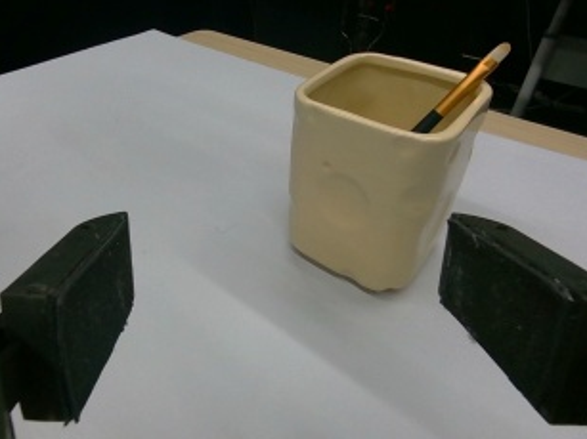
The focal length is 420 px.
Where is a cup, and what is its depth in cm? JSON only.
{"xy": [379, 161], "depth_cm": 18.8}
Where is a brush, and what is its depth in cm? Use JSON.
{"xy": [461, 84], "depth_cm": 21.5}
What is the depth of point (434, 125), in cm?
22.2
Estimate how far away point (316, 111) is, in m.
0.20
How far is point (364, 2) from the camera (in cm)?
186.4
